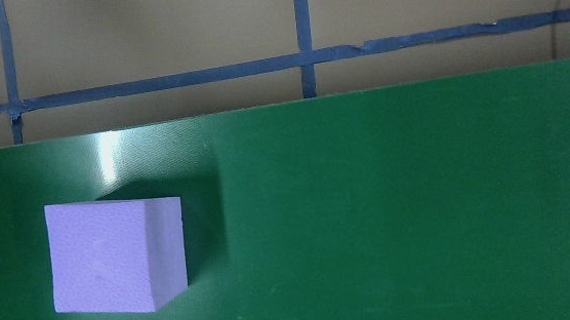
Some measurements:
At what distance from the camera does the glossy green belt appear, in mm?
284 mm
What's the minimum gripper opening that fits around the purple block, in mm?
79 mm
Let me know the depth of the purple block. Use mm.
252 mm
